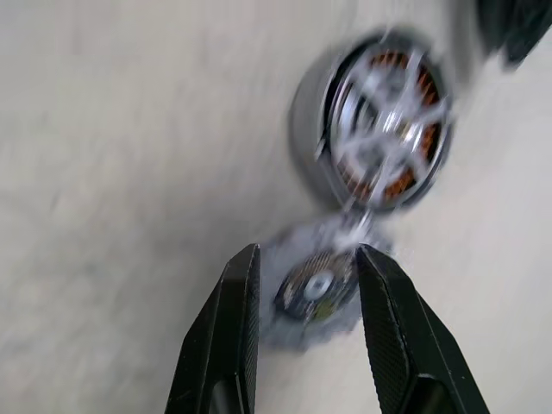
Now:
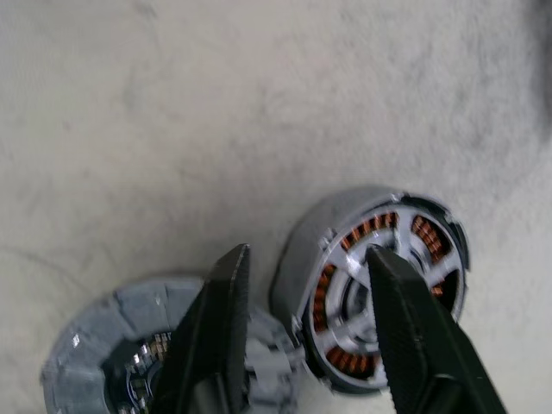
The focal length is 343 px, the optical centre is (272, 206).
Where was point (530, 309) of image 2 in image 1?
[467, 240]
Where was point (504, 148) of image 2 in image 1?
hidden
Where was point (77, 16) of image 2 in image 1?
out of view
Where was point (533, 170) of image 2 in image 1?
[461, 116]
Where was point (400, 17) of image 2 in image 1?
out of view
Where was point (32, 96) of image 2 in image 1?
out of view
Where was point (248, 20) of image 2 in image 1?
out of view
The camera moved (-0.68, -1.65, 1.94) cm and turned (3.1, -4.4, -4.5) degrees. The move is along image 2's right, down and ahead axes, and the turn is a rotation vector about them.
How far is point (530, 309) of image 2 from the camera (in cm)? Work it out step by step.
In image 1: (467, 240)
Lens distortion: small
Without the rotation = (467, 240) rotated by (-3.1, 4.4, 4.5) degrees = (501, 278)
Parallax in y = 278 - 309 = -31 px
Pixels from centre = 278 - 206 = 72 px
Depth = (focal length * move down - pixels from centre * move ahead) / parallax = (343 * (-1.65) - 72 * 1.94) / (-31) = (-565.95 - 139.68) / (-31) = -705.63 / (-31) = 22.8 cm
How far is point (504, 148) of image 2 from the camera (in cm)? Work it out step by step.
In image 1: hidden, so can't triangulate
Estimated depth: about 19.2 cm
